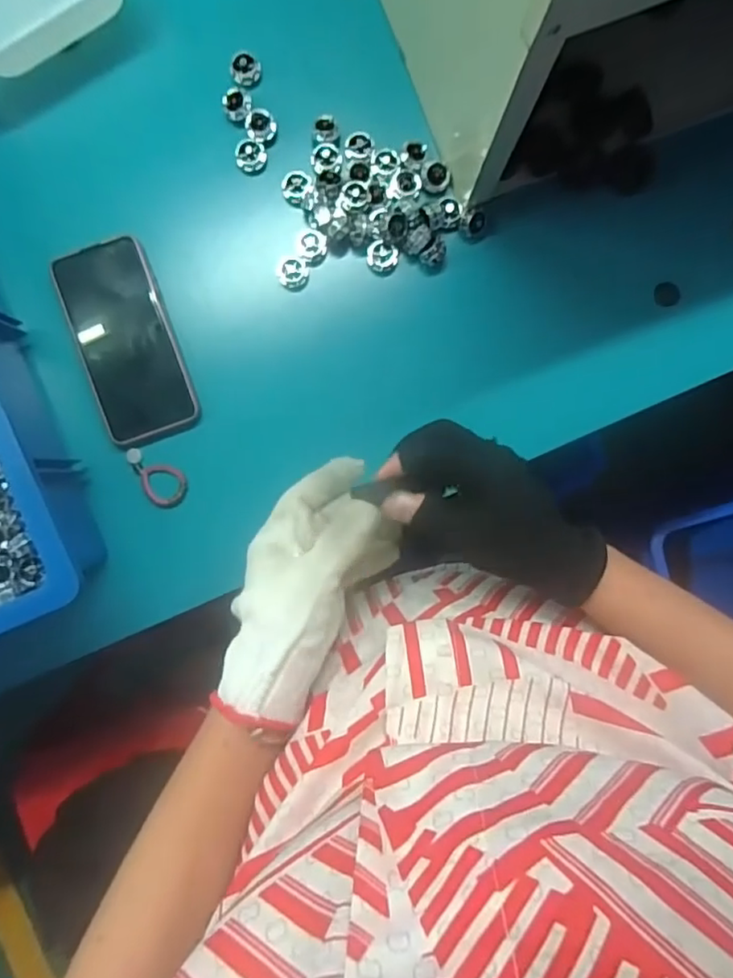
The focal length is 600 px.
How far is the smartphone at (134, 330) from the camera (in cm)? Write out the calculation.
Edge pixels: (92, 246), (161, 437)
True size across the line of sight: about 17.2 cm
Apparent size = sqrt((161 - 92)^2 + (437 - 246)^2) = 203 px
Distance = focal length * true size / apparent size = 600 * 17.2 / 203 = 50.8 cm
